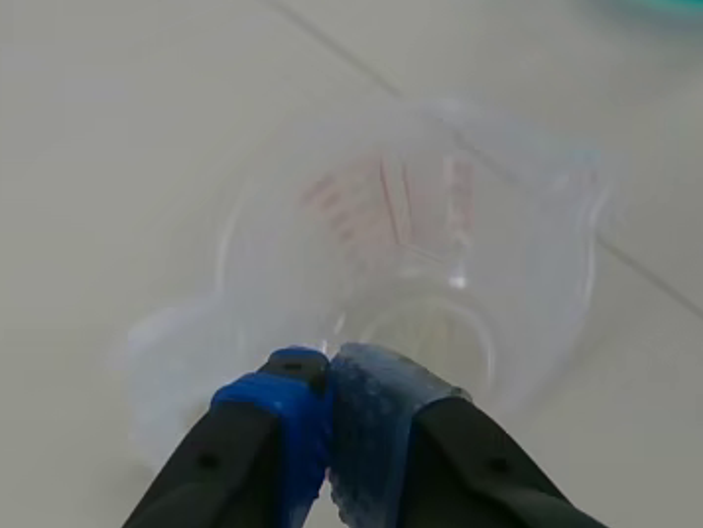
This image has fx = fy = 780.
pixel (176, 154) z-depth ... 33.2 centimetres
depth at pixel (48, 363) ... 29.1 centimetres
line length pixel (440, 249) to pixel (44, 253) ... 16.3 centimetres
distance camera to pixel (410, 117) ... 32.4 centimetres
